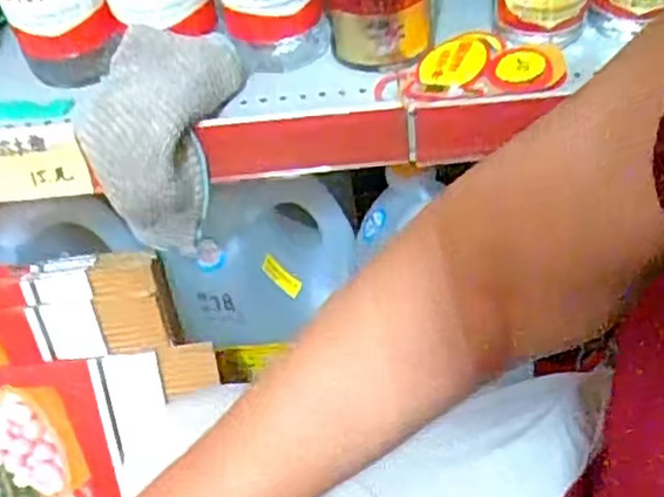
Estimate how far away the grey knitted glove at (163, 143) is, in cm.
52.6
